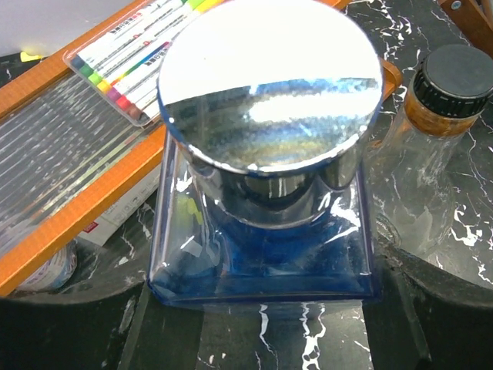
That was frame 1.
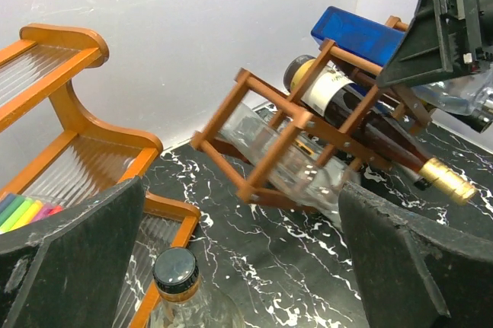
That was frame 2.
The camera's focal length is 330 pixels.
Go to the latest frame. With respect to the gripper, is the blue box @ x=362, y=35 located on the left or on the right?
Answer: right
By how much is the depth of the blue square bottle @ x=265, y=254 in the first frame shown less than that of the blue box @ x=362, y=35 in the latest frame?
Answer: 42.7 cm
